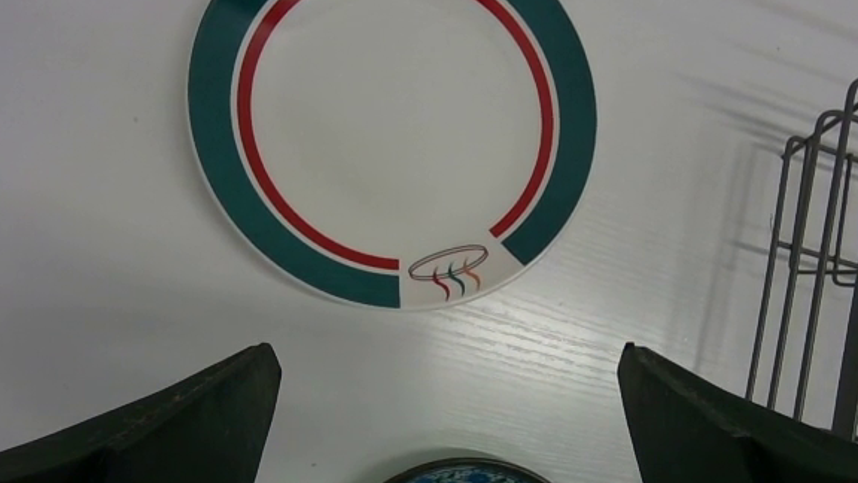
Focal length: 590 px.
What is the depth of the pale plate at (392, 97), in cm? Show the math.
True size: about 20.3 cm
Edges: (189, 117), (595, 117)
Apparent size = 595 - 189 = 406 px
Depth = focal length * true size / apparent size = 590 * 20.3 / 406 = 29.5 cm
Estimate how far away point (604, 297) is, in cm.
31.9
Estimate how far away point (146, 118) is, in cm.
27.5
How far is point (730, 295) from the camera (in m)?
0.336
